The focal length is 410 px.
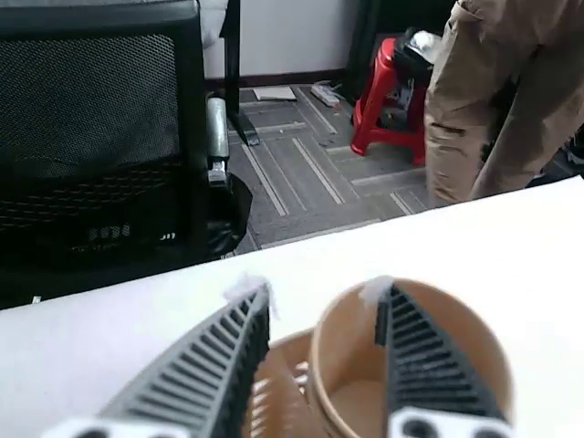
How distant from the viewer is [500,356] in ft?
0.519

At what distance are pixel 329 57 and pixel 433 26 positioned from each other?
0.534 m

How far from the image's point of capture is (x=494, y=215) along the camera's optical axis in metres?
0.489

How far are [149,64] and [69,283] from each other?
449 millimetres

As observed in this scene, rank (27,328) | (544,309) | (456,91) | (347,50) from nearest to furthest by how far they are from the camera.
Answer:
(27,328) → (544,309) → (456,91) → (347,50)

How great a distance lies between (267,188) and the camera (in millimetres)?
1616

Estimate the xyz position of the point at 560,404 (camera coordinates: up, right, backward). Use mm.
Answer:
(-149, 216, -330)

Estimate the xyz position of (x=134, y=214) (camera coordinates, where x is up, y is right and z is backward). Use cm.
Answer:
(0.7, -26.3, -68.9)

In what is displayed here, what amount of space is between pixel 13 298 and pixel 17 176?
9.93 inches

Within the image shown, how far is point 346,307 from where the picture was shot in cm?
18.2

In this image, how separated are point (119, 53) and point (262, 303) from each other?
1.338 feet

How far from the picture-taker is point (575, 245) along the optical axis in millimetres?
465

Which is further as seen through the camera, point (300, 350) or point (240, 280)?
point (240, 280)

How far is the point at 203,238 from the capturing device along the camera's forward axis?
760mm

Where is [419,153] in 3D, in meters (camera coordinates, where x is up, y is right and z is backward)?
(0.297, 0.580, -1.884)

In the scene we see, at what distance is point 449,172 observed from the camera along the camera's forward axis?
4.270ft

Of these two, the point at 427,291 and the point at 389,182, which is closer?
the point at 427,291

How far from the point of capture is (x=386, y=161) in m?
1.836

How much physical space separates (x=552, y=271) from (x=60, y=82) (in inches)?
22.19

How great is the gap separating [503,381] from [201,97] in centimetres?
47.6

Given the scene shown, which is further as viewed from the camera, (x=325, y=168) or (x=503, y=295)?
(x=325, y=168)

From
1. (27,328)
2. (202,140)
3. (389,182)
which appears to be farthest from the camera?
(389,182)

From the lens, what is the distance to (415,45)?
1.616 metres
